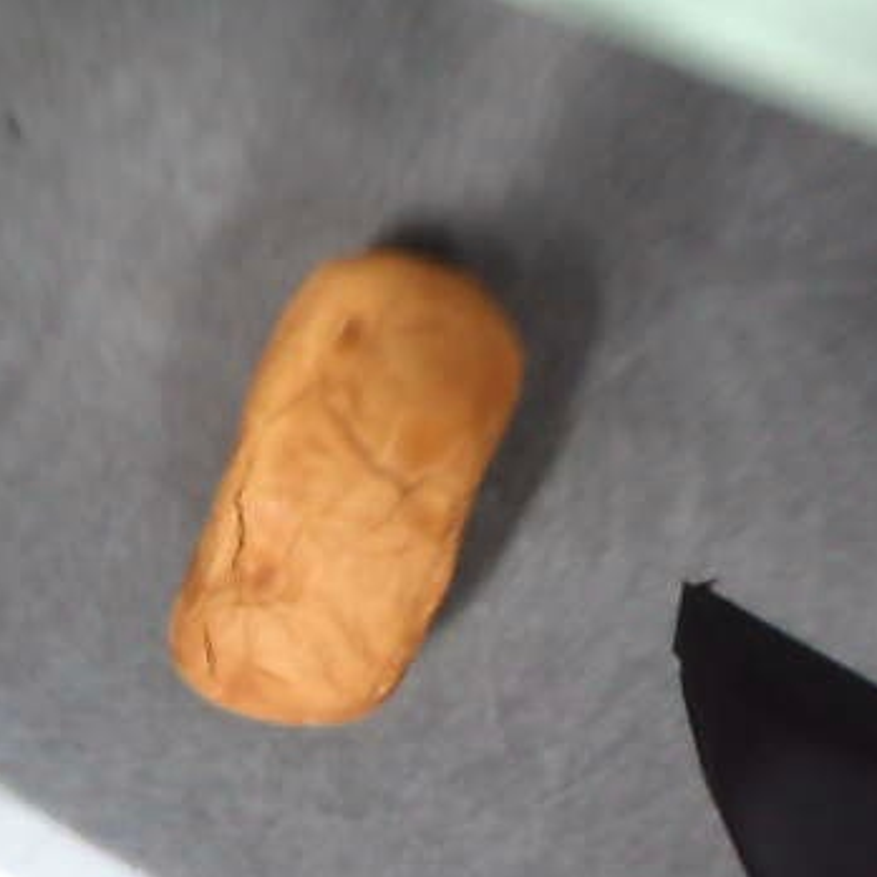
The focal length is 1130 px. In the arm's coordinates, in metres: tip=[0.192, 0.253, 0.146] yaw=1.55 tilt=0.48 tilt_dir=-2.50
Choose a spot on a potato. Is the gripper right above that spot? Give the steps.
Potato: pixel (351, 485)
Spot straight below the gripper: (418, 533)
Offset right in the picture ≈ -0.011 m
Offset up in the picture ≈ 0.008 m
Picture right, in the arm's axes = (cos(yaw), sin(yaw)) = (cos(1.55), sin(1.55)) = (0.021, 1.000)
Picture up, in the arm's axes = (-sin(yaw), cos(yaw)) = (-1.000, 0.021)
Move = offset right × picture right + offset up × picture up = -0.011 × (0.021, 1.000) + 0.008 × (-1.000, 0.021) = (-0.008, -0.011) m
Target = tip + move = (0.192, 0.253) + (-0.008, -0.011) = (0.184, 0.242) m
Distance to move = √((-0.008)² + (-0.011)²) = 0.014 m
Lined up (within 0.02 m)? 0.014 < 0.02, so yes
